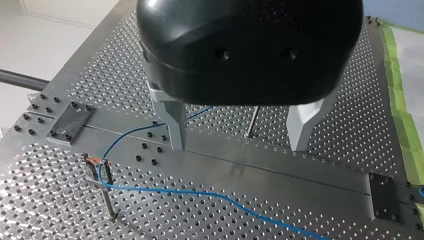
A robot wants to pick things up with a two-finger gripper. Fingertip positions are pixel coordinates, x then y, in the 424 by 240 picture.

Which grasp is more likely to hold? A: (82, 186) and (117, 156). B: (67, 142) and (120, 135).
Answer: A

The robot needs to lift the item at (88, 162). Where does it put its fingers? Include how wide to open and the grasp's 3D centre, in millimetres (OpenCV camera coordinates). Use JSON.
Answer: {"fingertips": [[71, 167], [122, 166]], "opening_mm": 62, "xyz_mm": [-152, 48, 391]}

